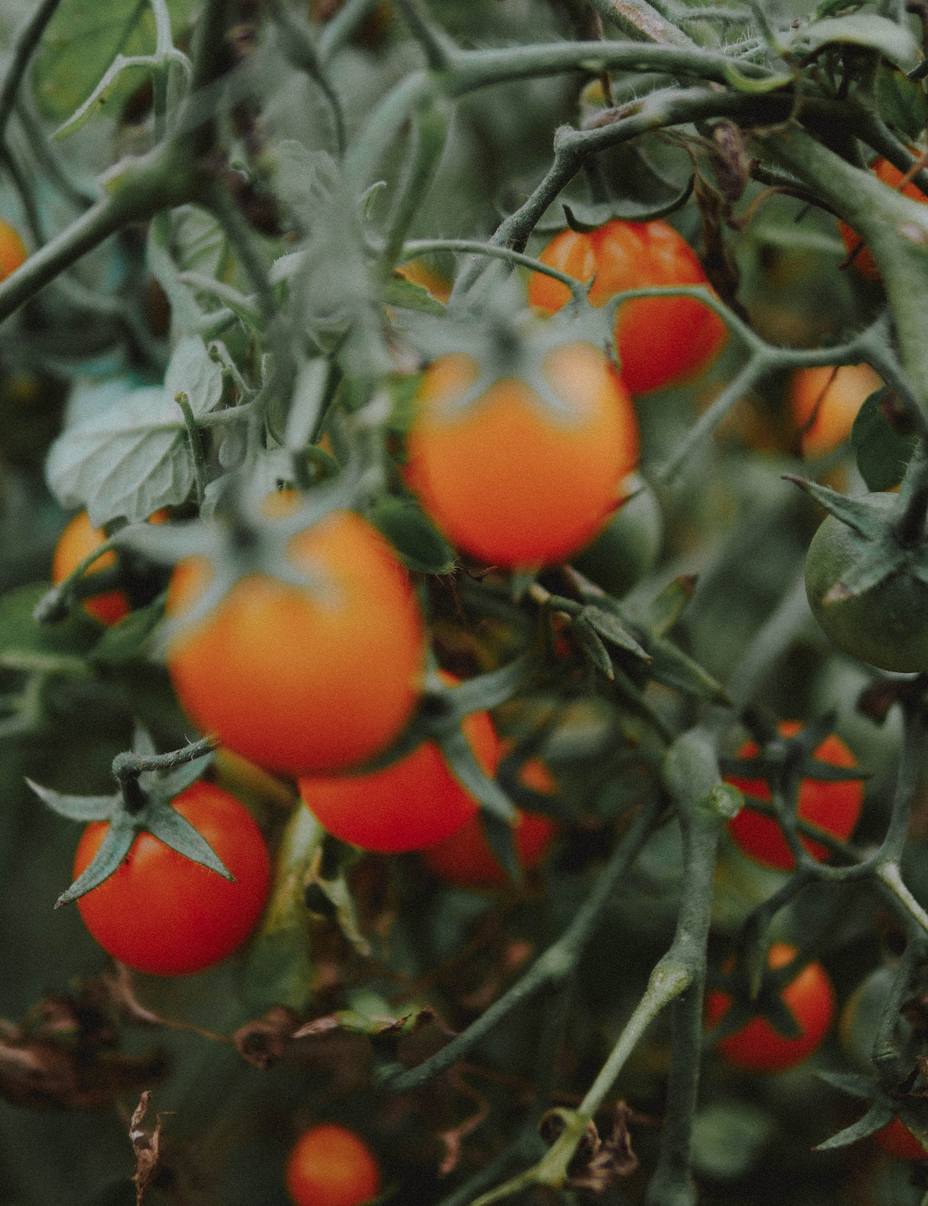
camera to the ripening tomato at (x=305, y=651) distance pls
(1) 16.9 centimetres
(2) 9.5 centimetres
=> 1
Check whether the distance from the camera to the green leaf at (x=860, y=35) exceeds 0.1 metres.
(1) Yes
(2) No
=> 1
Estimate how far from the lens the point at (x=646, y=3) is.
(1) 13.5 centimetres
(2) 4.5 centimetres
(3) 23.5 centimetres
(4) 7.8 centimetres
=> 3
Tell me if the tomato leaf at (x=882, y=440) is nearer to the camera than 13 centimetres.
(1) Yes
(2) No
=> 2
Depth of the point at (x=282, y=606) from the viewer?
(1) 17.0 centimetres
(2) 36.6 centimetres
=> 1
